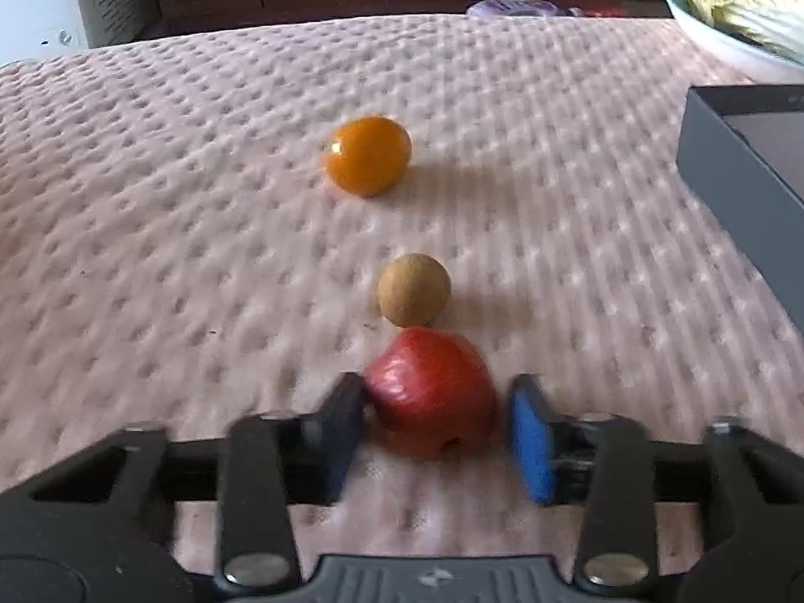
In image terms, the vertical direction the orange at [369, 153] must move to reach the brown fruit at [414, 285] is down.
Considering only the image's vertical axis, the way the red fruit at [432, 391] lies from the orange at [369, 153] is down.
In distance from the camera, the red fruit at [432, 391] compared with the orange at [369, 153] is closer.
